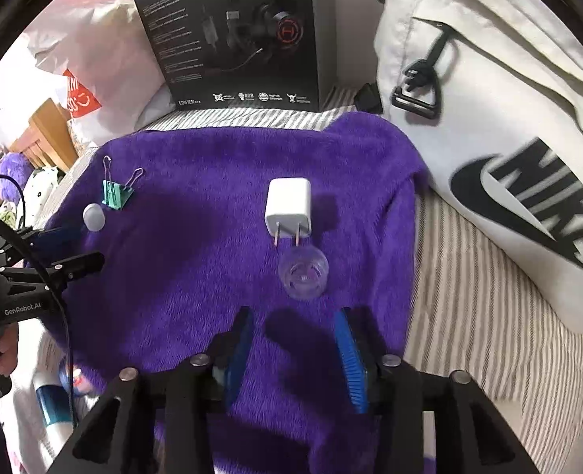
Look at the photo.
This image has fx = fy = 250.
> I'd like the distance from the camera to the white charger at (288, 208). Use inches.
5.6 inches
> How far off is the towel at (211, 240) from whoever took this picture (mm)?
167 millimetres
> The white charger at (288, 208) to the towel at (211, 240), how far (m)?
0.063 metres
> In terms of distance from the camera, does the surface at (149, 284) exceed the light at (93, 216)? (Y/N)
N
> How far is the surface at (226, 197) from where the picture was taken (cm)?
18.6 centimetres
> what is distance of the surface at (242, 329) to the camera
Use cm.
9.7 centimetres
